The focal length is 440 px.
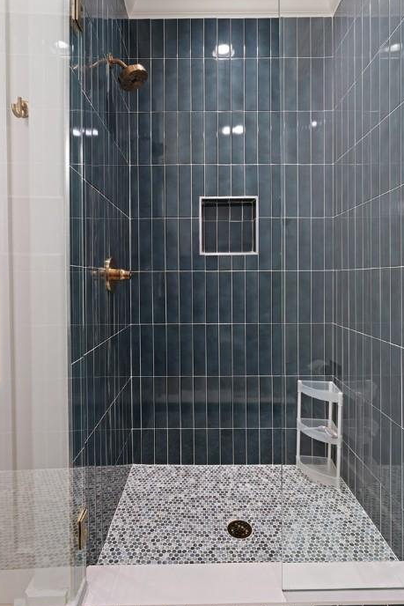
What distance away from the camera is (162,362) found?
7.82 feet

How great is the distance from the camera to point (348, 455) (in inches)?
51.8

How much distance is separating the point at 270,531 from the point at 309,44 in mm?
1668

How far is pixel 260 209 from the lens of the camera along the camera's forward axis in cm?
233

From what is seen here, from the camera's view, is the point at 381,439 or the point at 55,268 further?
the point at 381,439

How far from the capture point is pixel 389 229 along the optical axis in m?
1.30

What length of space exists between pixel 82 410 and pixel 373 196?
107 cm

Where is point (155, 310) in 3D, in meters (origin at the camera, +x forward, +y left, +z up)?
(2.37, 0.25, -0.04)

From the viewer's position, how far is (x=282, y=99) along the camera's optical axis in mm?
1303

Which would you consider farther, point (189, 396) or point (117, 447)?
point (189, 396)

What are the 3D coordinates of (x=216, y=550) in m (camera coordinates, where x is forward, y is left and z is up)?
(1.55, -0.05, -0.86)

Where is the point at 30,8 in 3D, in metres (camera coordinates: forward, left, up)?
(0.96, 0.38, 0.65)

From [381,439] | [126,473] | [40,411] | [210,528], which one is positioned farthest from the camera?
[126,473]

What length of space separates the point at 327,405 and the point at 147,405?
1.29 m

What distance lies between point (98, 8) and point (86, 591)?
1.85 metres

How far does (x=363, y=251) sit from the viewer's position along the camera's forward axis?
4.30 feet

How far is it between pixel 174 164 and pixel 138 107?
14.0 inches

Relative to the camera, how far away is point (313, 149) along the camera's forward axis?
129cm

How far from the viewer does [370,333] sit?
1310mm

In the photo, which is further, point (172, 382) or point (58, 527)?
point (172, 382)

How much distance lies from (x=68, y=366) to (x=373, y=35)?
1292 mm

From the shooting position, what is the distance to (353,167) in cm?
129

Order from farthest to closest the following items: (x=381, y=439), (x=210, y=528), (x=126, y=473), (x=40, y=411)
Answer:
(x=126, y=473) → (x=210, y=528) → (x=381, y=439) → (x=40, y=411)
